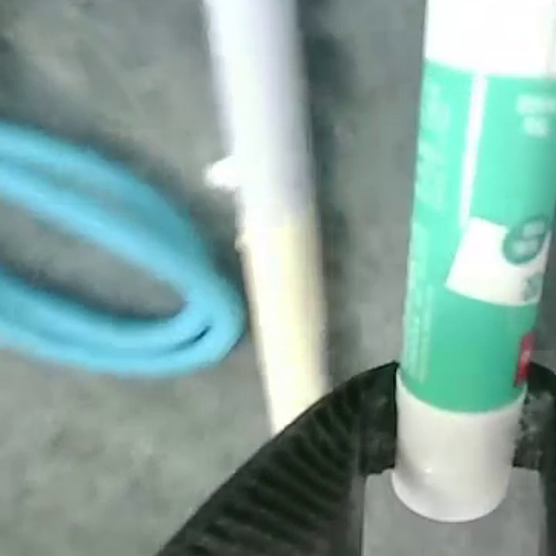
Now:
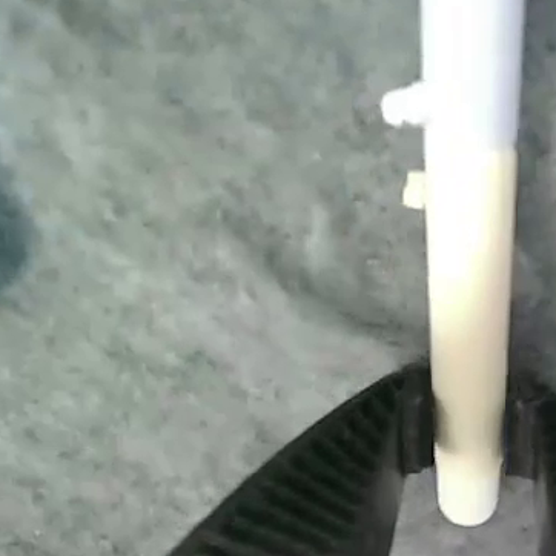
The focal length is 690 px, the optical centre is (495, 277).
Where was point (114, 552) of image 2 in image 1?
out of view
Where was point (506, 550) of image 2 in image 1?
out of view
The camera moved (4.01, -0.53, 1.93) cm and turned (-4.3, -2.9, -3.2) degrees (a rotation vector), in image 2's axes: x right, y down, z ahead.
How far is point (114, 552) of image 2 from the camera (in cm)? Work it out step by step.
In image 1: out of view, so can't triangulate
Depth by eye ≈ 15.5 cm
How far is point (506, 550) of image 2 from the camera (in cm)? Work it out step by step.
In image 1: out of view, so can't triangulate
Depth by eye ≈ 14.0 cm
